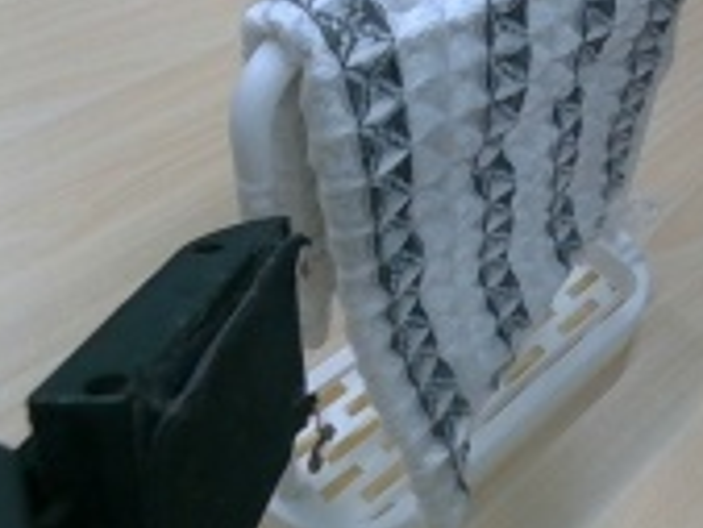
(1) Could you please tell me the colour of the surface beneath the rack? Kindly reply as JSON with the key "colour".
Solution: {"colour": "light beige"}
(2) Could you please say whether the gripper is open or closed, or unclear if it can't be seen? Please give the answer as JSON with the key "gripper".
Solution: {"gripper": "unclear"}
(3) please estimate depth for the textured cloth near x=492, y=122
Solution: 19 cm
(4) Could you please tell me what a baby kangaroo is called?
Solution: A baby kangaroo is called a joey.
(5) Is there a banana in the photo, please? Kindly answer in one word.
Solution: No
